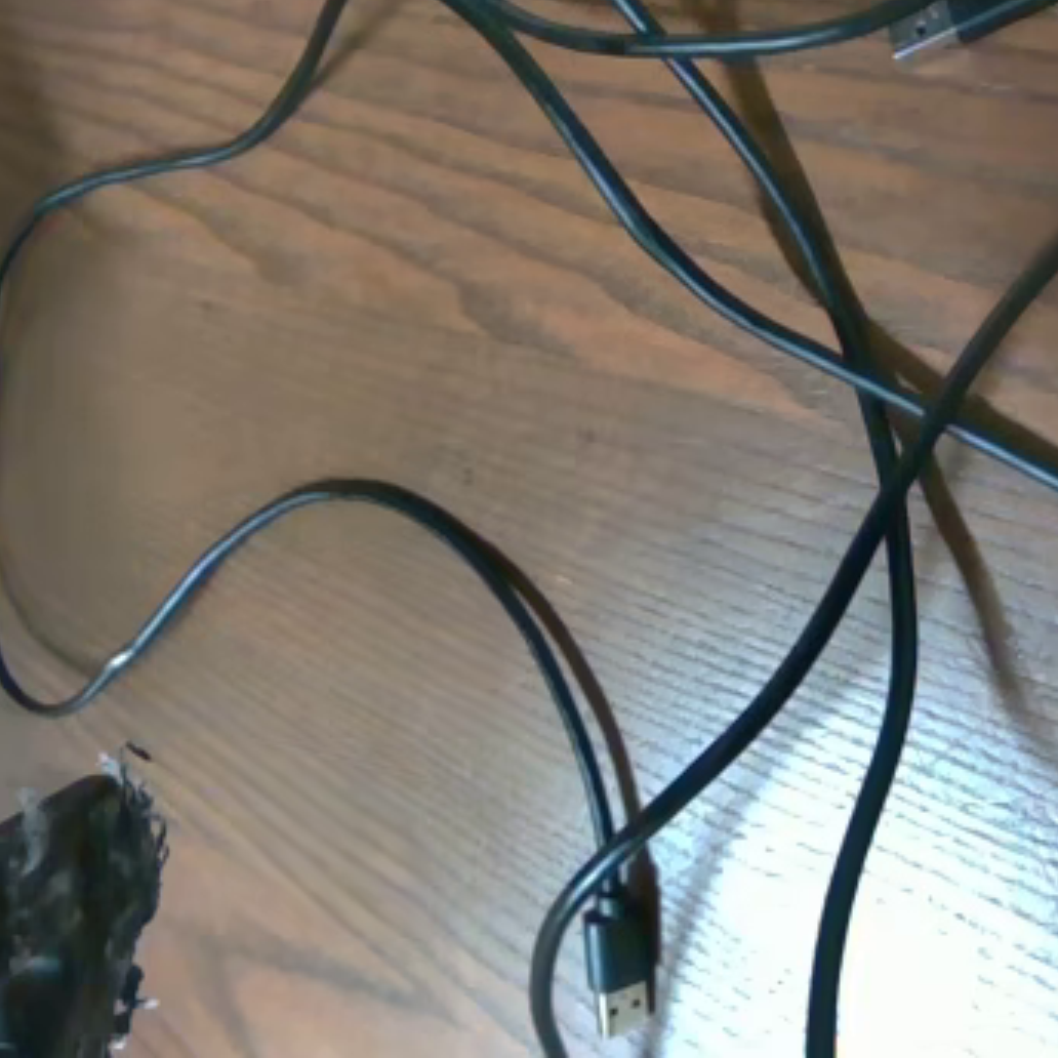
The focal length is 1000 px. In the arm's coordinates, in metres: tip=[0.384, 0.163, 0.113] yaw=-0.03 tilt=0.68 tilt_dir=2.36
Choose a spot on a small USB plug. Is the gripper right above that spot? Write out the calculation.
Small USB plug: pixel (619, 951)
Where the gripper would land: (928, 681)
Gap right in the picture ≈ -0.069 m
Gap up in the picture ≈ -0.068 m
Picture right, in the arm's axes = (cos(yaw), sin(yaw)) = (cos(-0.03), sin(-0.03)) = (1.000, -0.030)
Picture up, in the arm's axes = (-sin(yaw), cos(yaw)) = (0.030, 1.000)
Move = gap right · picture right + gap up · picture up = -0.069 · (1.000, -0.030) + (-0.068) · (0.030, 1.000) = (-0.071, -0.066) m
Goal = tip + move = (0.384, 0.163) + (-0.071, -0.066) = (0.313, 0.097) m
Distance to move = √((-0.071)² + (-0.066)²) = 0.097 m
Lined up (within 0.02 m)? 0.097 ≥ 0.02, so no
